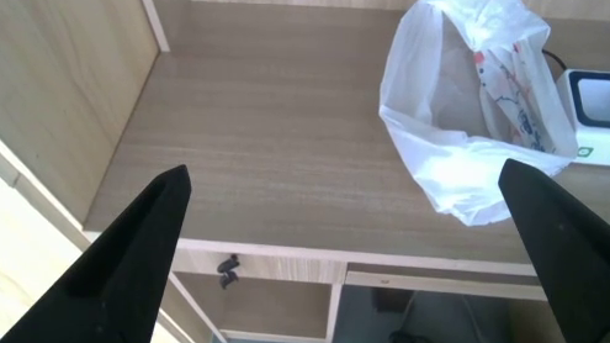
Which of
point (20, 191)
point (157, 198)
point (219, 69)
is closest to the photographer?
point (157, 198)

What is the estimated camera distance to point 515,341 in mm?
1019

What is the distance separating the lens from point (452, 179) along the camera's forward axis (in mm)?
418

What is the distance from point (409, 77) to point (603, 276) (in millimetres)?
460

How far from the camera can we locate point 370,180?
508mm

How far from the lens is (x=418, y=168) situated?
436 millimetres

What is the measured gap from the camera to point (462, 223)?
474 mm

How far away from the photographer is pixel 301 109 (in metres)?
0.580

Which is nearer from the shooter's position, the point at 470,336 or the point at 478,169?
the point at 478,169

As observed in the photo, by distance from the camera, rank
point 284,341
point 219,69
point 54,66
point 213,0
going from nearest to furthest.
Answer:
point 54,66 → point 219,69 → point 213,0 → point 284,341

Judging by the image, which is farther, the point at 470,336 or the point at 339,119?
the point at 470,336

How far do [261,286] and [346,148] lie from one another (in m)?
0.600

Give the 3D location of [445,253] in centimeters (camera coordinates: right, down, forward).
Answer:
(15.5, 9.1, 45.1)

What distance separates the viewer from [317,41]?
2.198ft

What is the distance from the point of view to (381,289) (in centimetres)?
111.3

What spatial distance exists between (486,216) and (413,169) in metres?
0.088

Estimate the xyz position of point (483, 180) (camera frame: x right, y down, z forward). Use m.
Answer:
(0.179, 0.010, 0.413)

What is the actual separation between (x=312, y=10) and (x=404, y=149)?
0.381 metres

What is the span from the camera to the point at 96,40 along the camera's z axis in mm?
483

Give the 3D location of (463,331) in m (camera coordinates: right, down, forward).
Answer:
(0.410, 0.413, 1.042)

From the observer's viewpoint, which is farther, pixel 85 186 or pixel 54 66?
pixel 85 186

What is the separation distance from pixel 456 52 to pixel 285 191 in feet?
1.048

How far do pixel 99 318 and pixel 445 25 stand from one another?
2.005 ft
